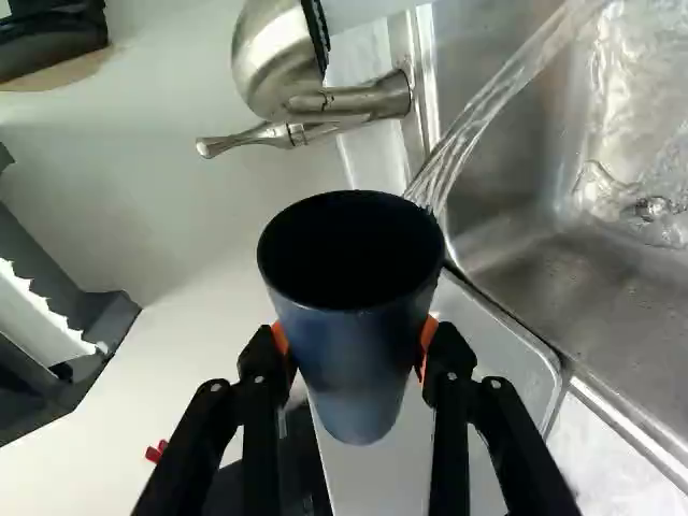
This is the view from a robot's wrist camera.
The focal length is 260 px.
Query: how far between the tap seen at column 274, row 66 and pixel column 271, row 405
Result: 169 mm
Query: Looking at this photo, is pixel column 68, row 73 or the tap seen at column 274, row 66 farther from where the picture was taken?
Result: Pixel column 68, row 73
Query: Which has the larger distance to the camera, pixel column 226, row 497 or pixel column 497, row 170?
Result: Pixel column 226, row 497
